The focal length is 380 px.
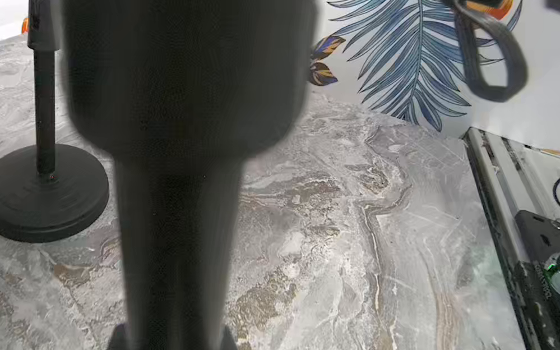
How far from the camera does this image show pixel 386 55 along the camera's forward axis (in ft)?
2.193

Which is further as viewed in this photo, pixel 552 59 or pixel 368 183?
pixel 552 59

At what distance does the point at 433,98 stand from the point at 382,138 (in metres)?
0.151

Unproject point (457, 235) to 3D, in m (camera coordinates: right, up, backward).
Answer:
(0.174, -0.056, -0.467)

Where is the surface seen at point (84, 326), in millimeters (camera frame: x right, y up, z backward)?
(-136, -100, -248)

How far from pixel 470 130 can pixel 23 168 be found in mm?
654

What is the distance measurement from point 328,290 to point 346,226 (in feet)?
0.287

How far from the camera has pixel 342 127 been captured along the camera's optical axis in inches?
23.29

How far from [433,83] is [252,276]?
483 mm

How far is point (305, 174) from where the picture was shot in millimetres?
471

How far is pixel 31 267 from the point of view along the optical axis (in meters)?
0.263

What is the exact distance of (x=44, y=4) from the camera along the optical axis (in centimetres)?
23.0

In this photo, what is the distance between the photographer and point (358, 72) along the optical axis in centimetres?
69.0

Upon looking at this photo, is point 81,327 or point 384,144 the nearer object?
point 81,327

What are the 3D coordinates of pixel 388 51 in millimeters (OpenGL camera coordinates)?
(165, 190, -664)

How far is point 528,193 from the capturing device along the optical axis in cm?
58.3

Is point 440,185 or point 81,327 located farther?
point 440,185

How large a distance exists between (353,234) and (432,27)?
0.378 m

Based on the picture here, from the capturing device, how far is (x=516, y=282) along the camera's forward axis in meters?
0.437

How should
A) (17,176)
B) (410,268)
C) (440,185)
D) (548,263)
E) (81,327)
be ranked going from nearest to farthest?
(81,327)
(17,176)
(410,268)
(548,263)
(440,185)

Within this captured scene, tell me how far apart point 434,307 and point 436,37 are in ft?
1.364

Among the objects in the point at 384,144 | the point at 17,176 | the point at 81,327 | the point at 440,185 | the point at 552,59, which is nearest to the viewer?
the point at 81,327

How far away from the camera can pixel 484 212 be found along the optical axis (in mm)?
518
